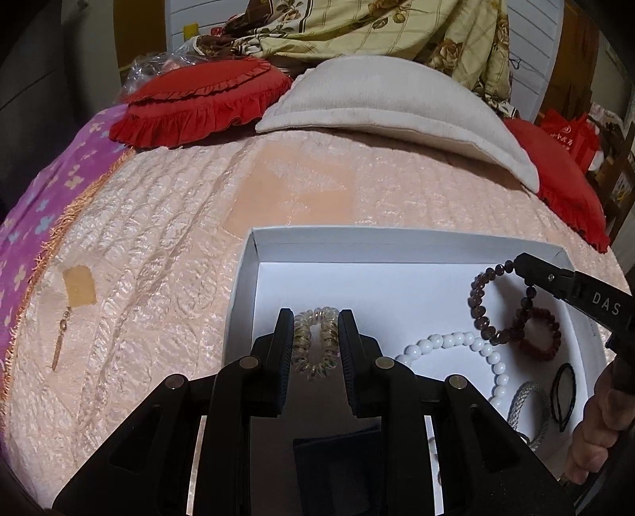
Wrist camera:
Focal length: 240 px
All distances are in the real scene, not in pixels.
1. What is the distance between pixel column 469, row 322 and pixel column 446, row 285, measured point to point?
~0.035 m.
2. Is pixel column 126, row 357 nearer to the point the photo was taken from than pixel column 297, row 266? (Y/N)
Y.
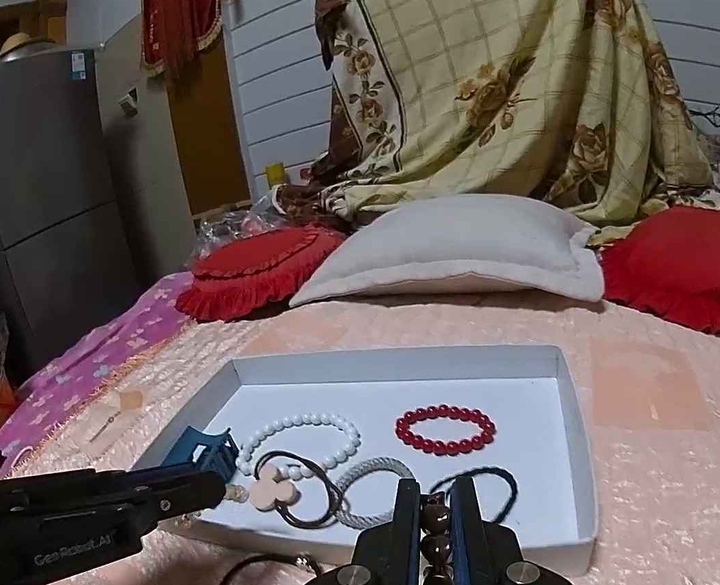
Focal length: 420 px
3. What is the distance between pixel column 368, row 421 and pixel column 676, row 91, measured point to point?
~1.041 m.
4. Is pixel column 368, row 421 nearer to the point the photo was taken from than pixel column 676, row 91? (Y/N)
Y.
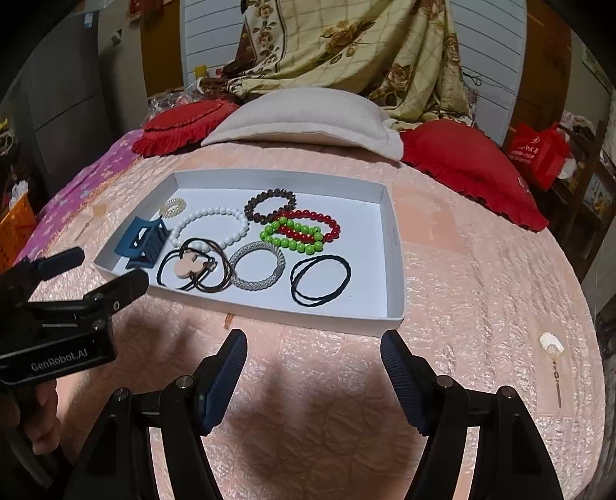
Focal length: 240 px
5. What is the distance between pixel column 144, row 356 and pixel column 235, row 357, measured point to point?
~0.146 m.
6. Is pixel column 144, row 356 nearer to the point the photo was taken from than pixel column 247, row 86? (Y/N)
Y.
